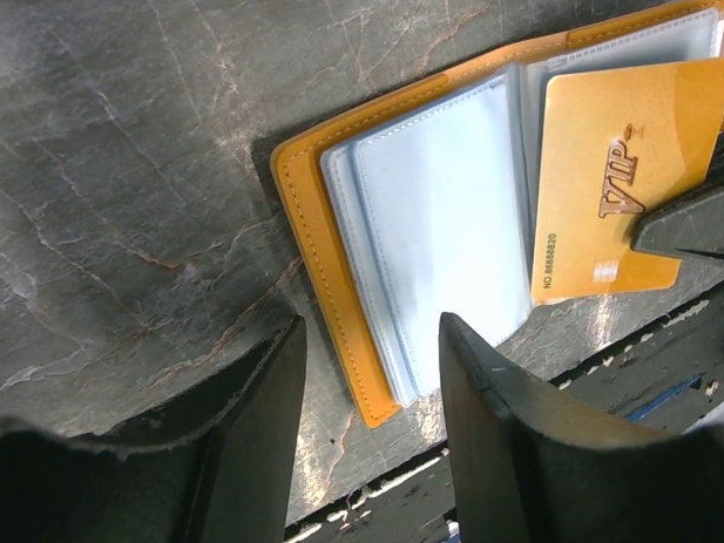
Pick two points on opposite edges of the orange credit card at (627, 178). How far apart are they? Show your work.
Real span ~ 5.3 cm
Opposite edges: (540, 172), (697, 184)
Apparent span = sqrt((697 - 540)**2 + (184 - 172)**2) = 157 px
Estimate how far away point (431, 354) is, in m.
0.17
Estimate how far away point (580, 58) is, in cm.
14.8
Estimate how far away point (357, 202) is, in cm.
13.4
